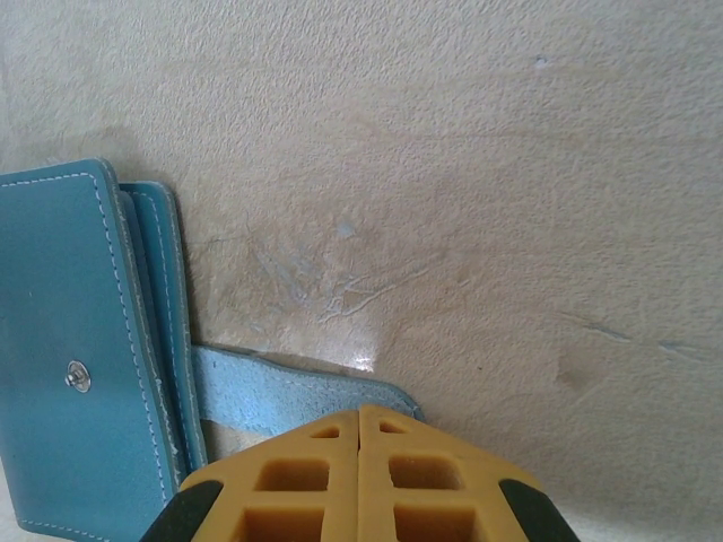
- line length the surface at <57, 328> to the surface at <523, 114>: 11.6 centimetres
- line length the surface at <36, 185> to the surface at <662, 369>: 13.1 centimetres
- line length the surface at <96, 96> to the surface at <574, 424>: 12.4 centimetres
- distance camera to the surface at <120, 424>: 11.1 centimetres
